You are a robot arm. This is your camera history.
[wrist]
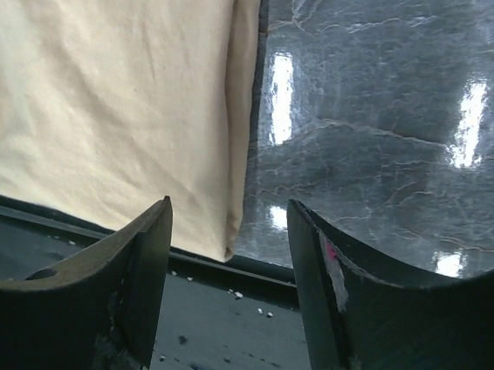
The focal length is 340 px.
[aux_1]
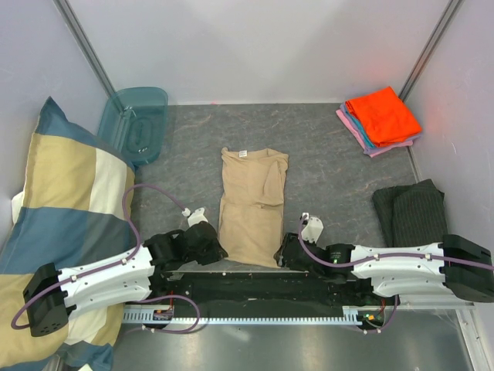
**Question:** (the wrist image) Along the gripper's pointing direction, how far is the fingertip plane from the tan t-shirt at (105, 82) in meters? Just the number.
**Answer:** 0.064

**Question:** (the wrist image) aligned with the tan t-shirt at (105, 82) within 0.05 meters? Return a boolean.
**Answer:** False

